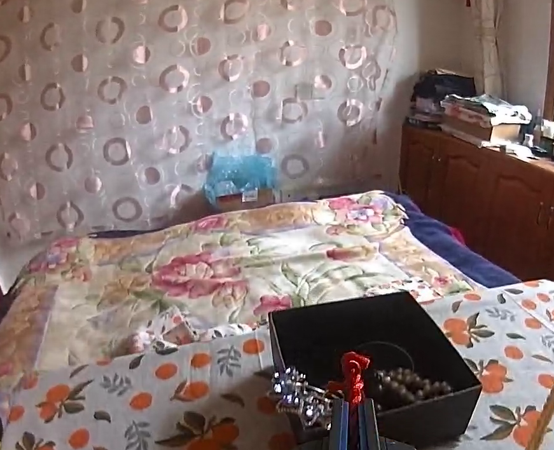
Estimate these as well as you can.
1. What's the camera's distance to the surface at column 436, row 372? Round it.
Its depth is about 0.27 m.
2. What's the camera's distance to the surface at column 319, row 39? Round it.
Its depth is about 1.95 m.
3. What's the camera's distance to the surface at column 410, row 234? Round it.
Its depth is about 1.27 m.
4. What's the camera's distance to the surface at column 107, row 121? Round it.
Its depth is about 1.83 m.
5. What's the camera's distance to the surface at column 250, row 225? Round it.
Its depth is about 1.38 m.
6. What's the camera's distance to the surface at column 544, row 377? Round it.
Its depth is about 0.28 m.
